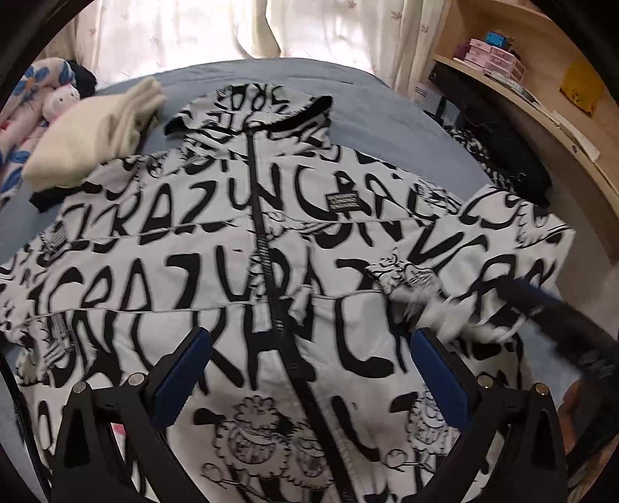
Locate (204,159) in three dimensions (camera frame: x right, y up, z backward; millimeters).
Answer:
(-161, 160, -320)

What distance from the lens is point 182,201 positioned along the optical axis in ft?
0.892

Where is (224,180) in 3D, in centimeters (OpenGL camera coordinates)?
(-11.5, 11.3, -30.0)

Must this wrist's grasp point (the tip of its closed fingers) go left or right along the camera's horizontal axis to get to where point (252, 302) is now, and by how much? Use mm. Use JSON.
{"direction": "left", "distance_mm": 51}

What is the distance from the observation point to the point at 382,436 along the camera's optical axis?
0.459ft

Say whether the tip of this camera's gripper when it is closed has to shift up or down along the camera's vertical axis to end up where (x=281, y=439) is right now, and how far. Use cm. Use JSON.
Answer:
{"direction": "down", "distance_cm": 9.6}

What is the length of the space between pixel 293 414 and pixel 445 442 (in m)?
0.137

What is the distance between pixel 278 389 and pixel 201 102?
532 mm

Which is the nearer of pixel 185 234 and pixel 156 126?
pixel 185 234

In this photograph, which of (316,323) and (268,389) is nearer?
(268,389)

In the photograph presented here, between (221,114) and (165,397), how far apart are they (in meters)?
0.507

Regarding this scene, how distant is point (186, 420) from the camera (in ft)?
0.438

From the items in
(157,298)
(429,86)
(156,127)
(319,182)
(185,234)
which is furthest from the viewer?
(429,86)

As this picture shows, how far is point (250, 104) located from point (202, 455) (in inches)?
23.58

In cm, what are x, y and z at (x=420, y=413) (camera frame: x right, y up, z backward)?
(9.3, -12.4, -15.2)

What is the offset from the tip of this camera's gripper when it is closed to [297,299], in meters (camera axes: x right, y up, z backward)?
(-0.009, 0.003, -0.070)

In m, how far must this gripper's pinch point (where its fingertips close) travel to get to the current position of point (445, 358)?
0.077

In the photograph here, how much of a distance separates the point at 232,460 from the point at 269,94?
2.001ft

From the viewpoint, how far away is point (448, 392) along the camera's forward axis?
6.5 cm

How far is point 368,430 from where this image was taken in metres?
0.144

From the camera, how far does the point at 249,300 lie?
0.700 feet

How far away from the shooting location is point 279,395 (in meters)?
0.162

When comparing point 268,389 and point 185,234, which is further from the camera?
point 185,234

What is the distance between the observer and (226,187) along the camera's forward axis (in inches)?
11.56

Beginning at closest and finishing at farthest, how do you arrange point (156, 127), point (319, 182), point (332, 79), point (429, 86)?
point (319, 182) → point (156, 127) → point (332, 79) → point (429, 86)

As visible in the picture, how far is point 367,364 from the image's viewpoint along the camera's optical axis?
184mm

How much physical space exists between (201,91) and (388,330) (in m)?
0.716
